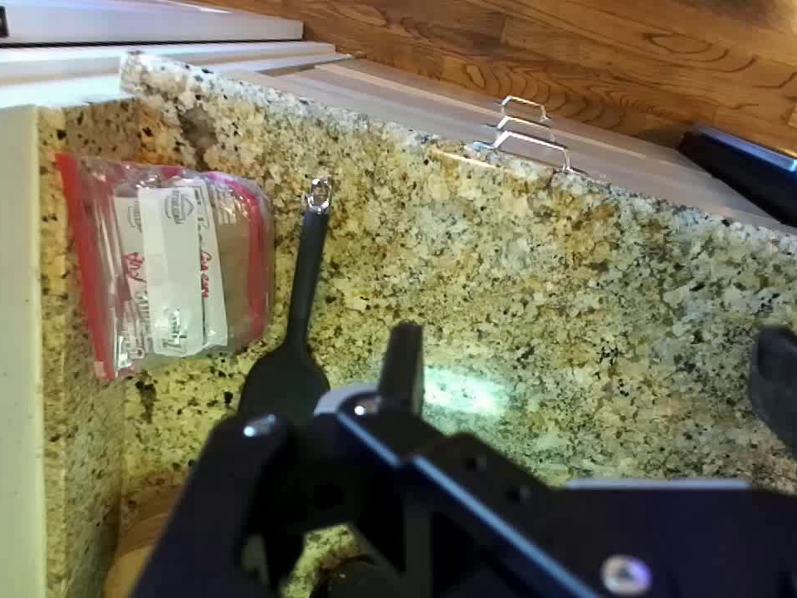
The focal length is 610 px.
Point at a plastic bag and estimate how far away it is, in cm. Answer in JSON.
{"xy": [172, 225], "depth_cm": 51.2}
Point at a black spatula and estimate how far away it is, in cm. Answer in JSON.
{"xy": [286, 383], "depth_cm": 64.4}
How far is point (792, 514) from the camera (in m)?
0.090
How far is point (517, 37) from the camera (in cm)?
165.3
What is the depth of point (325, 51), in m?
1.581
